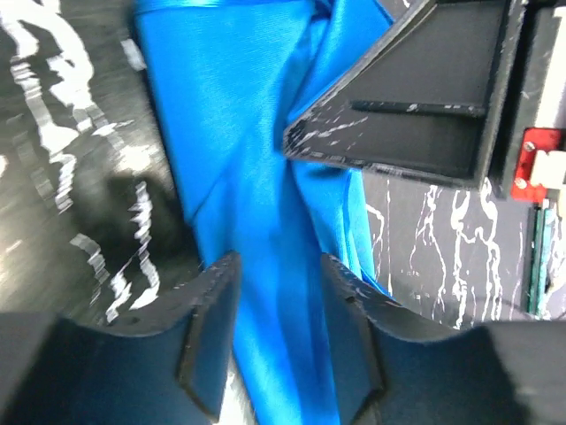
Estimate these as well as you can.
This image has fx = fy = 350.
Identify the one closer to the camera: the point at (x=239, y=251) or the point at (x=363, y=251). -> The point at (x=239, y=251).
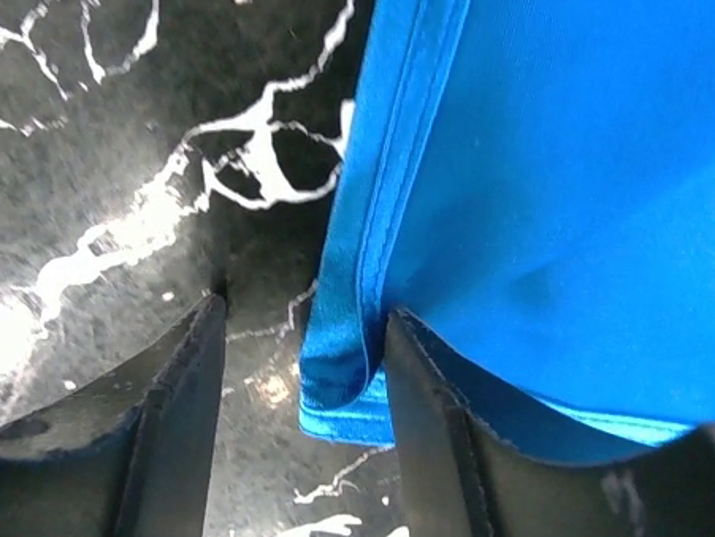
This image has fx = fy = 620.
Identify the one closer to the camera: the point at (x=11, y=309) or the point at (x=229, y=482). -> The point at (x=11, y=309).
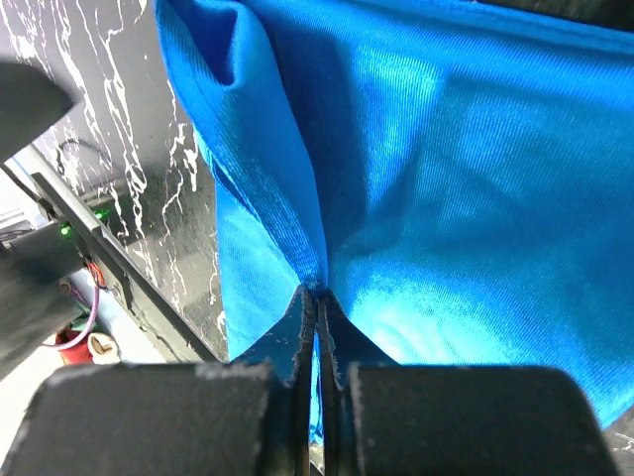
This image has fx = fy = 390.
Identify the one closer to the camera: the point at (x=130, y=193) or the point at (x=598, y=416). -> The point at (x=598, y=416).
